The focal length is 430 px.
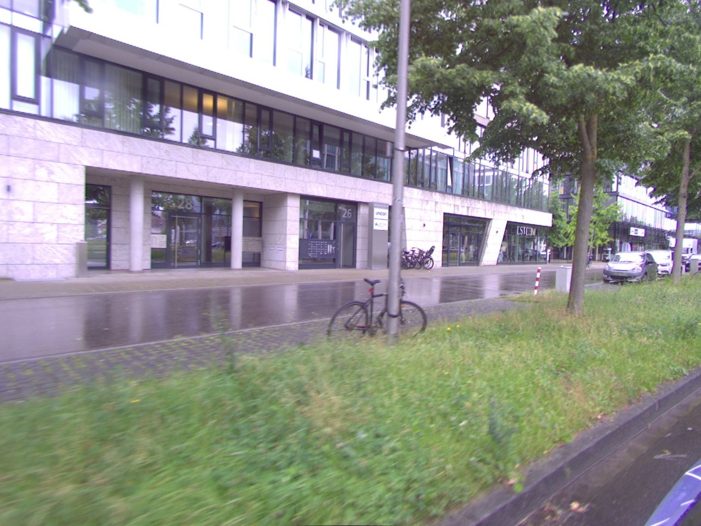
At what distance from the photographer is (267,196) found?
2082cm

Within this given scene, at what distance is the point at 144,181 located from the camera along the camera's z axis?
17201 mm

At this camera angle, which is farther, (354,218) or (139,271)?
(354,218)

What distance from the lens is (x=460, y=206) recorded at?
28.9 m

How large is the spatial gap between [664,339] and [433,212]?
70.2ft

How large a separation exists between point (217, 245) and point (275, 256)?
6.32m

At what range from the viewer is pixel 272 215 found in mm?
20541

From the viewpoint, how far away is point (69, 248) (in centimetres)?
1369

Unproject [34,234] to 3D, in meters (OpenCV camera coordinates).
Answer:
(-9.50, -0.84, 13.07)

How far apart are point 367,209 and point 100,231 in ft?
41.1

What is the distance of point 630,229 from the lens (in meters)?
55.3

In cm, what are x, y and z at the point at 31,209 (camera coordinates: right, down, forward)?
(-955, -153, 1297)

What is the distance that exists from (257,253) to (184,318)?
13.5 metres

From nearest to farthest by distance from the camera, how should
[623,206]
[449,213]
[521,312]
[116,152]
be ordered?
[521,312]
[116,152]
[449,213]
[623,206]

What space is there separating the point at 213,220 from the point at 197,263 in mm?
5175

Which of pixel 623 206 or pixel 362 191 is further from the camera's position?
pixel 623 206

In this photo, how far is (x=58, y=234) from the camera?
13474 mm

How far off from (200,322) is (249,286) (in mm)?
5635

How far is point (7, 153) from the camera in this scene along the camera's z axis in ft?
41.0

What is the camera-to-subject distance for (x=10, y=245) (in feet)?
41.6

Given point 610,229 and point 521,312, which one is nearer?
point 521,312

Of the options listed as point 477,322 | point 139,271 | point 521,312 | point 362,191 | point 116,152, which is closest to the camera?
point 477,322

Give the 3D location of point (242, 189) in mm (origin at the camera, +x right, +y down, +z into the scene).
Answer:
(-4650, -3044, 18658)
